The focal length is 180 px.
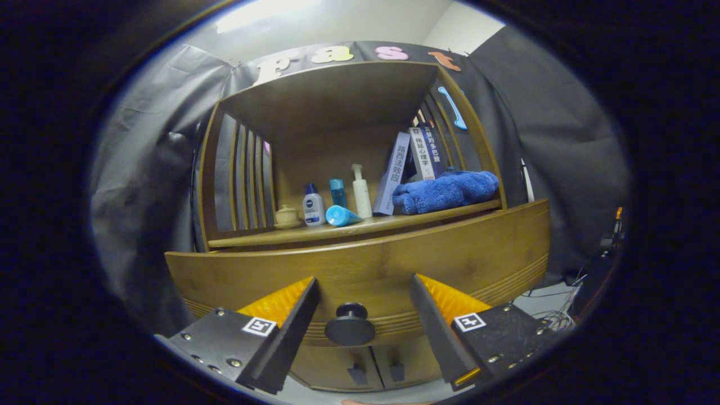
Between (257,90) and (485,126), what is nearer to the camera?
(257,90)

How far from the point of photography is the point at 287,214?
507mm

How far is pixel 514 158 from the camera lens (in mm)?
668

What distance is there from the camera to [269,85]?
289mm

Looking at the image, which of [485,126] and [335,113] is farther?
[485,126]

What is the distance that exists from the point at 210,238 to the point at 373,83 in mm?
547

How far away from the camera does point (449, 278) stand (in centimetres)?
16.5

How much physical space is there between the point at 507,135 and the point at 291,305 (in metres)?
1.121

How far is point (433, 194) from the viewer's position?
26.0cm

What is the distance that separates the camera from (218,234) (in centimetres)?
28.4

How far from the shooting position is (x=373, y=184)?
2.023 feet

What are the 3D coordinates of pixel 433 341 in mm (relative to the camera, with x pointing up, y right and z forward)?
(-86, 40, 73)

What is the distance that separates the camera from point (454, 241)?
166 mm

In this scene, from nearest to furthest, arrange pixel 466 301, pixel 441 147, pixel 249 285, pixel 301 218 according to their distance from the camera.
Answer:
1. pixel 466 301
2. pixel 249 285
3. pixel 441 147
4. pixel 301 218

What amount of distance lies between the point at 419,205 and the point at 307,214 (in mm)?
361

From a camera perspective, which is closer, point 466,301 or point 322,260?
point 466,301

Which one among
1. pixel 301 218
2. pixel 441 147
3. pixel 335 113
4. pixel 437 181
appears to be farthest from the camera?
pixel 301 218

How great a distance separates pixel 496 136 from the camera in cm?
67.1

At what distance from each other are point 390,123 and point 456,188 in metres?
0.493

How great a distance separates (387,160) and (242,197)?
0.445 metres

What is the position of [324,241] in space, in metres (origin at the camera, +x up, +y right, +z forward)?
(-0.051, -0.055, 0.252)

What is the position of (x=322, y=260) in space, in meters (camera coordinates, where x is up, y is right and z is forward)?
(-0.054, -0.038, 0.161)

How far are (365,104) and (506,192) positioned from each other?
2.444ft
